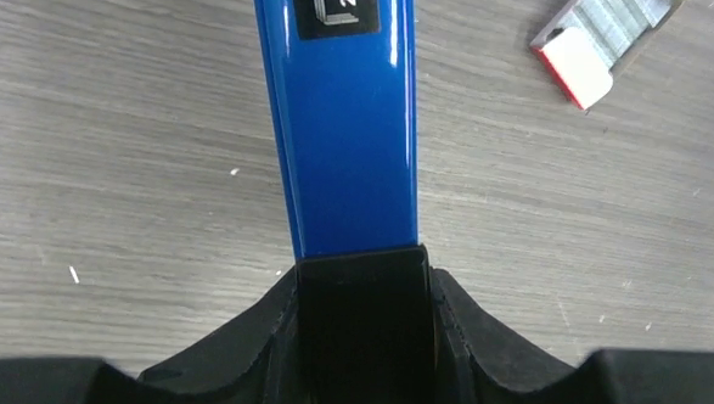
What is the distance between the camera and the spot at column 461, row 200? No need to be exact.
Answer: The camera is separated from the spot at column 461, row 200 by 24 cm.
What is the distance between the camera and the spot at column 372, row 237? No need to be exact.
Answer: The camera is separated from the spot at column 372, row 237 by 11 cm.
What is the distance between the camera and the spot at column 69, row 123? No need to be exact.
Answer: The camera is separated from the spot at column 69, row 123 by 19 cm.
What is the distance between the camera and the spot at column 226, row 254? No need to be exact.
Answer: The camera is separated from the spot at column 226, row 254 by 21 cm.
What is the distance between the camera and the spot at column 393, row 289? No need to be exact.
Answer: The camera is separated from the spot at column 393, row 289 by 11 cm.
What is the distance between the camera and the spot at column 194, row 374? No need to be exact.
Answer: The camera is separated from the spot at column 194, row 374 by 7 cm.
